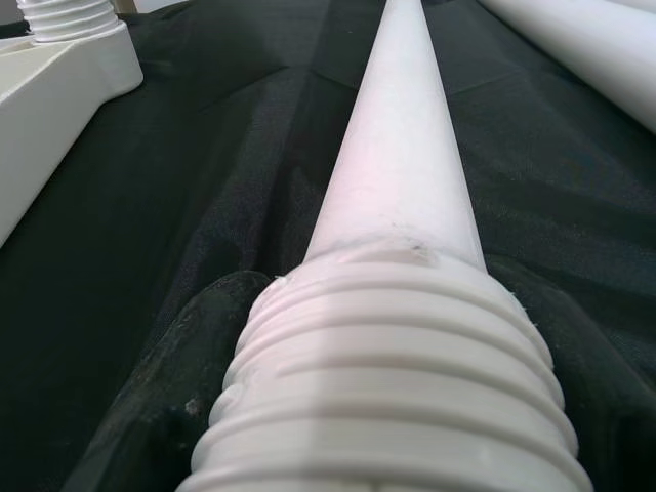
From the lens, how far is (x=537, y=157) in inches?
6.59

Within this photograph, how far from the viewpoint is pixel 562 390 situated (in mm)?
63

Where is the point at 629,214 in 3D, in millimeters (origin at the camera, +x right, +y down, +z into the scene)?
(98, -9, 134)

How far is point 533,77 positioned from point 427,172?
0.558 feet

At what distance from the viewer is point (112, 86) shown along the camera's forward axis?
0.818 ft

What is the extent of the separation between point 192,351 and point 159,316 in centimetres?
6.2

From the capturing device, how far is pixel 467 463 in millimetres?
48

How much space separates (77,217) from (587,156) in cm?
20.3

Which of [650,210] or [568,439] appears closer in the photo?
[568,439]

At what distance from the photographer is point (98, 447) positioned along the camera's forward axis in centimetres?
5.6

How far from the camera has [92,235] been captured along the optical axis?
152 millimetres

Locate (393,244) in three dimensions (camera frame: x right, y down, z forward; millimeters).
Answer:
(10, 0, 66)

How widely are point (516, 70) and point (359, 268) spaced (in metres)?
0.222

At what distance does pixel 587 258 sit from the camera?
0.122 metres

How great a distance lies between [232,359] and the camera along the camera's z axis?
65 millimetres

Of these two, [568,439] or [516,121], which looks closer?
[568,439]

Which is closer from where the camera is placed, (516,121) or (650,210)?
(650,210)

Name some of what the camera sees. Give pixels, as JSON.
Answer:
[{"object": "ridged thread", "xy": [399, 379]}]
